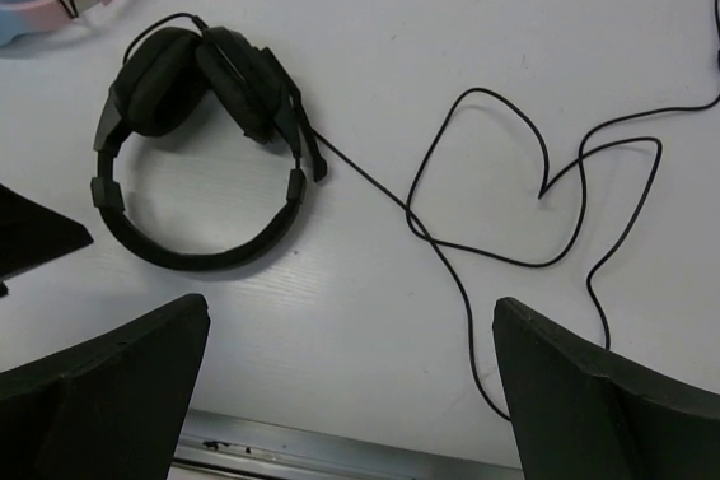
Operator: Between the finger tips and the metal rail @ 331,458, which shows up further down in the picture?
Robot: The metal rail @ 331,458
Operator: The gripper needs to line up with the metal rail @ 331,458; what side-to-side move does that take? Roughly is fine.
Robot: Left 2 cm
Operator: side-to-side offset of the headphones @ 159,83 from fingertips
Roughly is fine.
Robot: Left 15 cm
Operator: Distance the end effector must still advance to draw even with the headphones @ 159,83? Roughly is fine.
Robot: Roughly 25 cm
